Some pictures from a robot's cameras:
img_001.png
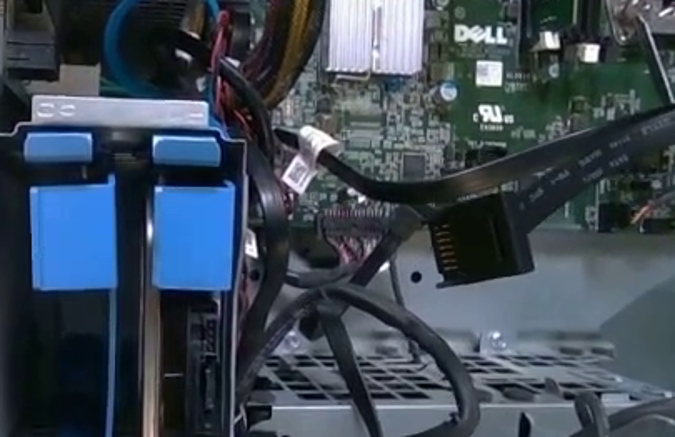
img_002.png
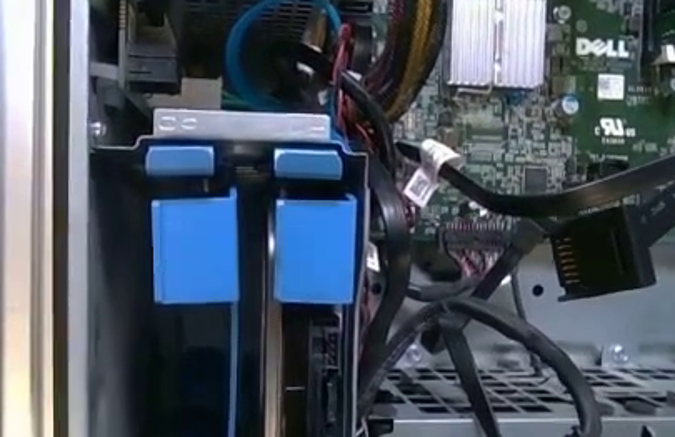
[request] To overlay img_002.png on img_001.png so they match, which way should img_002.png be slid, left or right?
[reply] left
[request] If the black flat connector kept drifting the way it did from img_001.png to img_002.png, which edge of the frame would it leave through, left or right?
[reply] right
